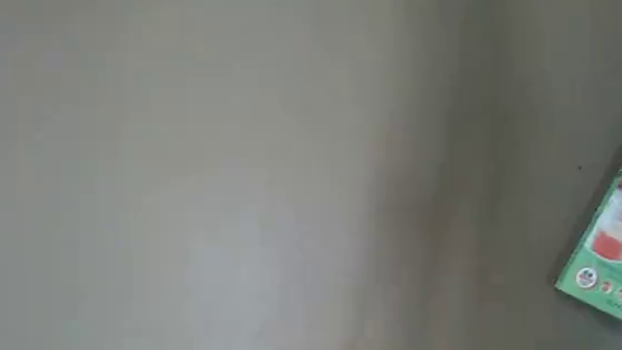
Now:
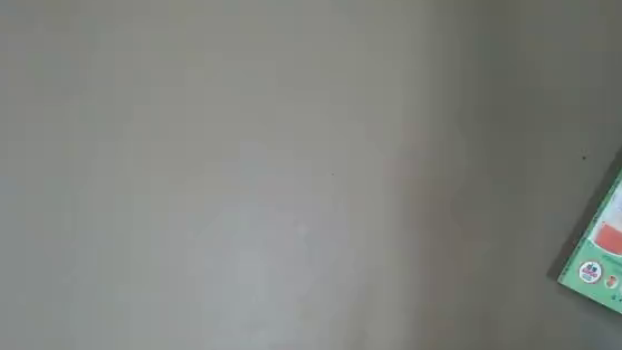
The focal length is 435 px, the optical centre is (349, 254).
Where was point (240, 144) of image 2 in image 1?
[245, 155]
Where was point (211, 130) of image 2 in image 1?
[216, 141]
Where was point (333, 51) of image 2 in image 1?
[337, 64]
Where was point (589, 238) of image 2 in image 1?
[585, 245]
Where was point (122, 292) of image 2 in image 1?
[124, 303]
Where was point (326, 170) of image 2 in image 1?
[331, 180]
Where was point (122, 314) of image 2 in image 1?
[124, 326]
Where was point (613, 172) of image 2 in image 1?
[607, 182]
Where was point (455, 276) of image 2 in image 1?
[457, 283]
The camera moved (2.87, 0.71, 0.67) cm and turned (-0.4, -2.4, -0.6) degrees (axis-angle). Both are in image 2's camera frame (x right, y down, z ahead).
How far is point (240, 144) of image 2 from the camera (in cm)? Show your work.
Same point in image 1: (245, 155)
Lens distortion: small
Corrected for the turn = (245, 155) rotated by (0.4, 2.4, 0.6) degrees = (265, 152)
Shift in x = 265 − 240 = 25 px
Pixels from centre = 265 − 349 = -84 px
Depth = (focal length × move right − pixels from centre × move ahead) / shift = (435 × 2.87 − (-84) × 0.67) / 25 = (1248.45 − (-56.28)) / 25 = 1304.73 / 25 = 52.2 cm
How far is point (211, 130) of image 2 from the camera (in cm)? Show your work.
Same point in image 1: (216, 141)
Lens distortion: small
Corrected for the turn = (216, 141) rotated by (0.4, 2.4, 0.6) degrees = (237, 138)
Shift in x = 237 − 211 = 26 px
Pixels from centre = 237 − 349 = -112 px
Depth = (focal length × move right − pixels from centre × move ahead) / shift = (435 × 2.87 − (-112) × 0.67) / 26 = (1248.45 − (-75.04)) / 26 = 1323.49 / 26 = 50.9 cm
